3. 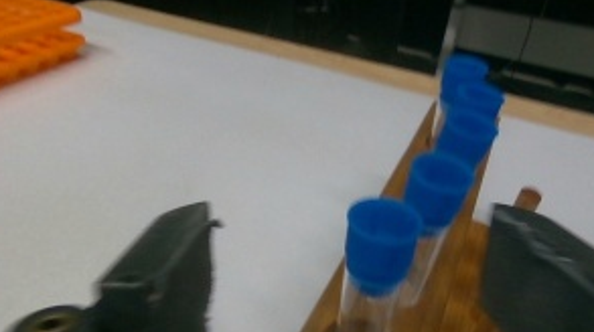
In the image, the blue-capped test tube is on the right.
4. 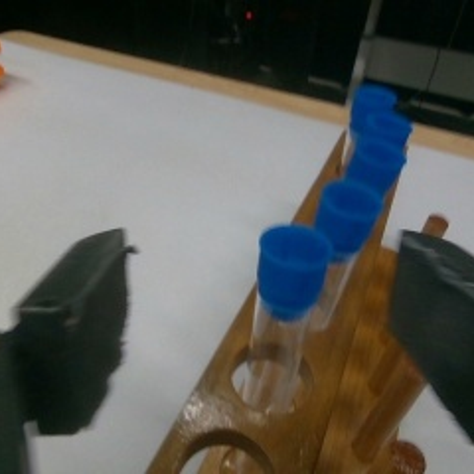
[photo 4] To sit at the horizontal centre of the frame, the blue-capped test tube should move left.
